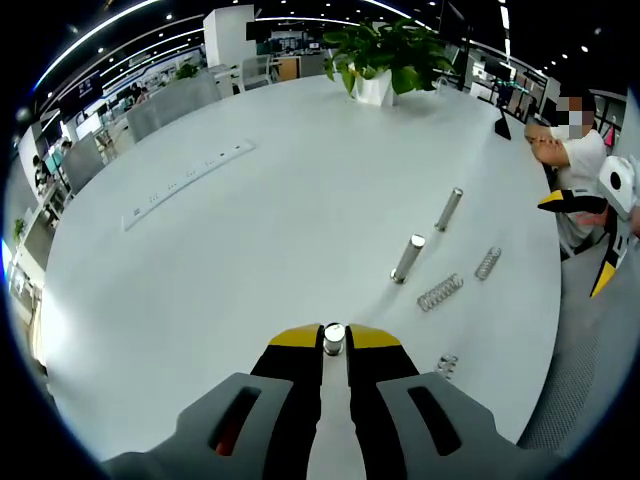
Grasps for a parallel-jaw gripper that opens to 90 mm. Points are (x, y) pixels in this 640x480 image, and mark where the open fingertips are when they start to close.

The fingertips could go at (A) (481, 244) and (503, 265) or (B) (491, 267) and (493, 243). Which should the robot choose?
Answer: A

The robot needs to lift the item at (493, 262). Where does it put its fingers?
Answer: [[476, 255], [497, 274]]

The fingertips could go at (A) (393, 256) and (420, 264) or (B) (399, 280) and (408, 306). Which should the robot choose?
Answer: A

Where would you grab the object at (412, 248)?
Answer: [[402, 252], [412, 274]]

